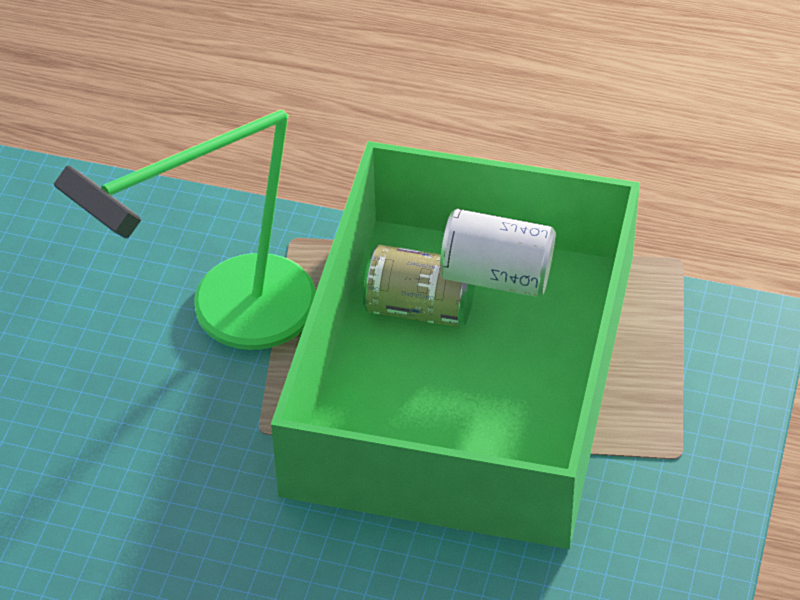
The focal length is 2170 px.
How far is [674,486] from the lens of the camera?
220.3 centimetres

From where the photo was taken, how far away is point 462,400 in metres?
2.275

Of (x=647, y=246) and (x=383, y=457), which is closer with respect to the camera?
(x=383, y=457)

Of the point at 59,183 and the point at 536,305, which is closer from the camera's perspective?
the point at 59,183

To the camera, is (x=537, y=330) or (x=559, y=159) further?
(x=559, y=159)

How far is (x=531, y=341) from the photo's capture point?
2326mm

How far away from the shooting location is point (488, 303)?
7.752 feet

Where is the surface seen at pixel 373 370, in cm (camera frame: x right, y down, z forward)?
(-2.8, 7.5, 230.4)

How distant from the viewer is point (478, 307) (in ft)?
7.740

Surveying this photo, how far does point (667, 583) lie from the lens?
6.976 ft

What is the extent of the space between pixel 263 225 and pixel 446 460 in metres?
0.364

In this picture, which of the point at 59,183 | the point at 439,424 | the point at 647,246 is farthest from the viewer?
the point at 647,246

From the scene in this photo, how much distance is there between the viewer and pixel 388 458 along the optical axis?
2.108 metres

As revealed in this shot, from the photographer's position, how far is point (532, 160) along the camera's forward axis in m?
3.731

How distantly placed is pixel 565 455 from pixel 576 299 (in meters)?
0.213

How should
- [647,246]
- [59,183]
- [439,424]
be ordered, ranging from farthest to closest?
[647,246], [439,424], [59,183]

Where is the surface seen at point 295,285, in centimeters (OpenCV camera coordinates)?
(-11.4, -1.6, 236.5)

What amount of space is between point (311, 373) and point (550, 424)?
0.835 ft

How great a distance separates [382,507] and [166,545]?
0.719 feet

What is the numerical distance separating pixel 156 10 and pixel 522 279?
1934mm

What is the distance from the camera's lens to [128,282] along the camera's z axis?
7.871 ft

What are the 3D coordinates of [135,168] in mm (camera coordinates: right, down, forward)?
(-456, -227, 3735)

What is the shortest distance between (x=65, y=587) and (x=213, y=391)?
27.9 centimetres
